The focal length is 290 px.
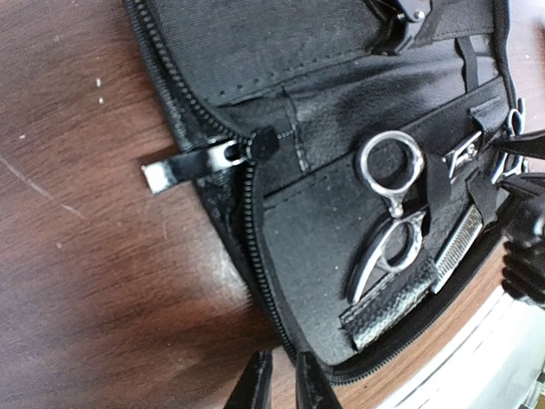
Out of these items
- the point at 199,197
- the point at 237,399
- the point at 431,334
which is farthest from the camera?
the point at 431,334

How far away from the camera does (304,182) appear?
0.089 meters

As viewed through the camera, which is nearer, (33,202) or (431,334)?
(33,202)

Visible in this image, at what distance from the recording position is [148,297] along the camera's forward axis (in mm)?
84

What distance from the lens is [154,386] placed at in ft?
0.287

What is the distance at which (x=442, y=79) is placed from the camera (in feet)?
0.371

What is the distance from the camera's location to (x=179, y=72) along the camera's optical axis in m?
0.068

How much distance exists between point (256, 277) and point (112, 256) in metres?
0.045

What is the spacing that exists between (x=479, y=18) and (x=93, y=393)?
268 millimetres

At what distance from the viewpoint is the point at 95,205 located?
0.248 ft

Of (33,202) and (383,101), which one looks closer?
(33,202)

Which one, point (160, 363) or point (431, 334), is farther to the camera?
point (431, 334)

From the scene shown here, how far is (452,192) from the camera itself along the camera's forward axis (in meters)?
0.120

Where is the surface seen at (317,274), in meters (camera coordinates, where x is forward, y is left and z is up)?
(0.096, -0.015, -0.024)

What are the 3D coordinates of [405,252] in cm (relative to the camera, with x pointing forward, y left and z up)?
(11.1, -5.5, -2.0)

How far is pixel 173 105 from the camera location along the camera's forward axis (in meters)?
0.071

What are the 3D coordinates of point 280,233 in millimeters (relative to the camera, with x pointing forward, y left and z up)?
(88, -2, -9)

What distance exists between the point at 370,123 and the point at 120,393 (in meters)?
0.135

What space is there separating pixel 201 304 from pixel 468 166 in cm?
13.8

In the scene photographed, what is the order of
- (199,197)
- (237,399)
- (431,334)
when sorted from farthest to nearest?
(431,334) > (199,197) > (237,399)

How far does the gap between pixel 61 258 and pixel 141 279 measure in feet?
0.088

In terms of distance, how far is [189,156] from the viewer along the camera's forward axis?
75 mm

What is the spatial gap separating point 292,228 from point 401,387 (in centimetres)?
14.2
